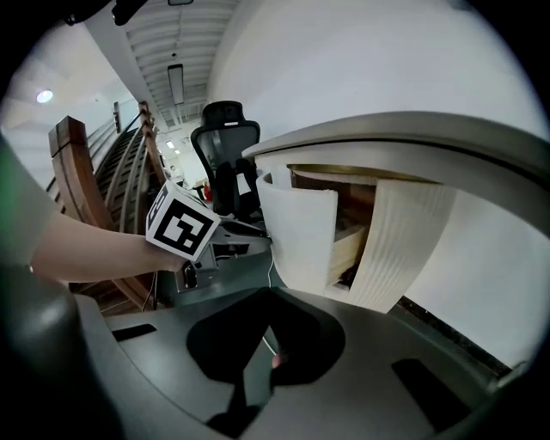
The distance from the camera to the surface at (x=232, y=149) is 85 centimetres.
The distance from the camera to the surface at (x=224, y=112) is 67 centimetres.
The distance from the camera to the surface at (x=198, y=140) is 67 centimetres.
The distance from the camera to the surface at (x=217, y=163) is 84 centimetres.
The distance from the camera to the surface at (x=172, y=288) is 83 centimetres.
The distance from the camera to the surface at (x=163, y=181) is 186 centimetres.
